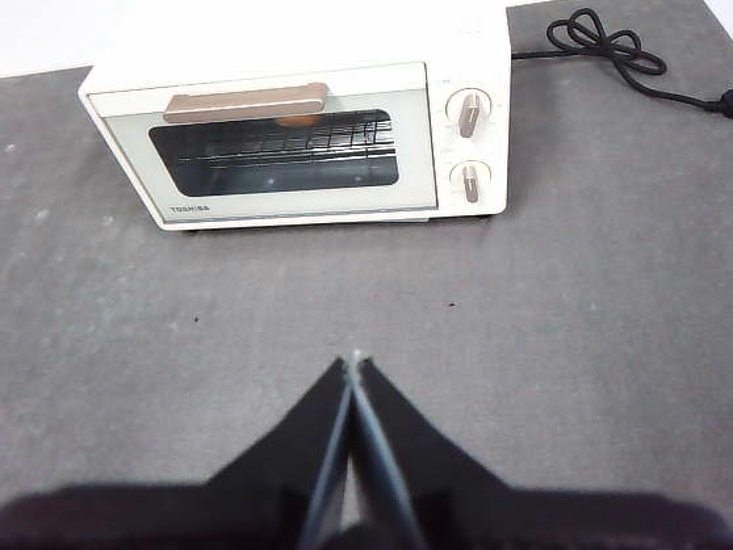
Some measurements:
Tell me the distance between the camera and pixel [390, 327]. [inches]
21.2 in
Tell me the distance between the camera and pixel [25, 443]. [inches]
20.2 in
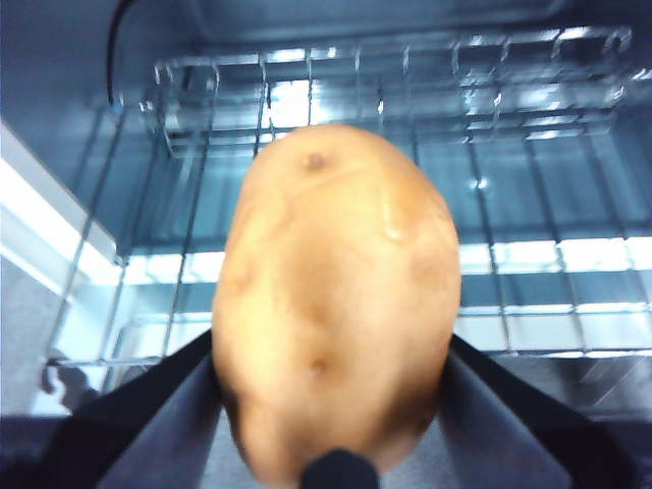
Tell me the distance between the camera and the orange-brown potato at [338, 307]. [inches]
3.3 in
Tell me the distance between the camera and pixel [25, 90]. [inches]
6.4 in
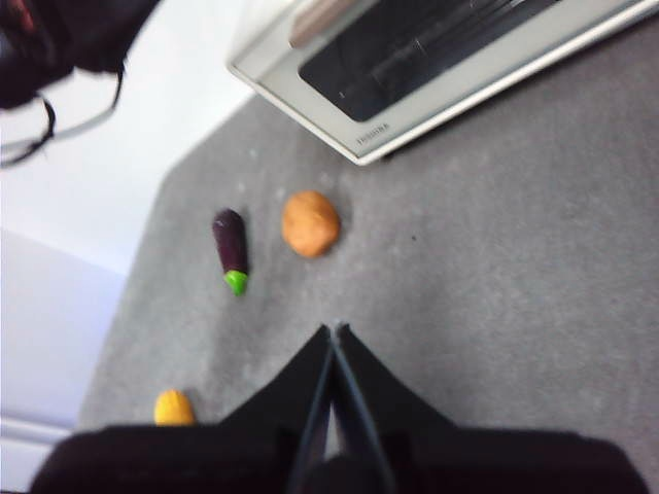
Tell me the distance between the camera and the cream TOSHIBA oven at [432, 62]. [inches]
15.3 in
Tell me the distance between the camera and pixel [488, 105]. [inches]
17.1 in
